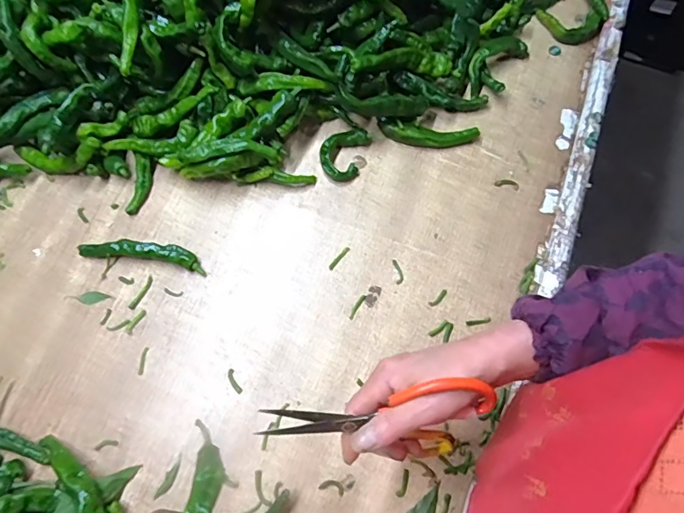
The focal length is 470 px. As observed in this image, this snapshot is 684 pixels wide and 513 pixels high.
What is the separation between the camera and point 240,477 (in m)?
0.49

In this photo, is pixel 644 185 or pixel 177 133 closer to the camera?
pixel 177 133

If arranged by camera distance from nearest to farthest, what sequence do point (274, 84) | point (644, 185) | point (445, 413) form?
point (445, 413) → point (274, 84) → point (644, 185)

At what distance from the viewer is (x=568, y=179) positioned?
56.7cm

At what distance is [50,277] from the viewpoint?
0.57m

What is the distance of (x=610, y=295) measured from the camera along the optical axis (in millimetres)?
357

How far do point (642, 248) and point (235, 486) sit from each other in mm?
1389

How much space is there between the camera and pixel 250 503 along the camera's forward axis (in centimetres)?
47.7

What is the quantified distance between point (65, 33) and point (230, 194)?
0.25 m

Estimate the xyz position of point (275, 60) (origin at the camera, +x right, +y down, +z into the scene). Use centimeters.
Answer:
(-8.0, -23.8, 57.3)

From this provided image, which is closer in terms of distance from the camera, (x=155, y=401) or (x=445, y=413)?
(x=445, y=413)

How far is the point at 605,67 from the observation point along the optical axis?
621 mm

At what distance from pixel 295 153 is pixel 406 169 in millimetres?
145

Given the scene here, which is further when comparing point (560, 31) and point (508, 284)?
point (560, 31)

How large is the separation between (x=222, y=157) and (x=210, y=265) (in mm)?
129

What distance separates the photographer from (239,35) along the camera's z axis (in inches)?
22.43

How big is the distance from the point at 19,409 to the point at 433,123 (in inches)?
23.37

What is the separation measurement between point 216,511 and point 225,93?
1.534ft

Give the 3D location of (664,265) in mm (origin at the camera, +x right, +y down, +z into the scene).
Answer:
(238, 7, 349)

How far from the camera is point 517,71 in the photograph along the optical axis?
25.74 inches

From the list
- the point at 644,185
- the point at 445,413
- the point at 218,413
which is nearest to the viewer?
the point at 445,413

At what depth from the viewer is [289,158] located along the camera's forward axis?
1.997 feet

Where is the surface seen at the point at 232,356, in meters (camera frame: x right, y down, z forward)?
(-0.122, 0.111, 0.528)
